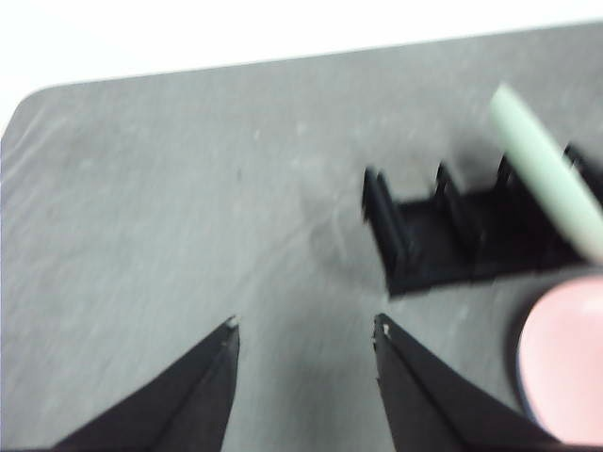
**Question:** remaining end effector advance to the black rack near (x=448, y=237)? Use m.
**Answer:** around 0.332 meters

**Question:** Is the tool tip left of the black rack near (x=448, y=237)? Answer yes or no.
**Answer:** yes

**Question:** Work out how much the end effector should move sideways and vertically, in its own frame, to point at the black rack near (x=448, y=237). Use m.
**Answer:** right: 0.153 meters and down: 0.105 meters

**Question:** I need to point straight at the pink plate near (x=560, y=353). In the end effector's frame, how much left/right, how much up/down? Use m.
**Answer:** right: 0.222 meters and down: 0.168 meters

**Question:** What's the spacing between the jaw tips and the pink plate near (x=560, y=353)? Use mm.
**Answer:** around 351 millimeters

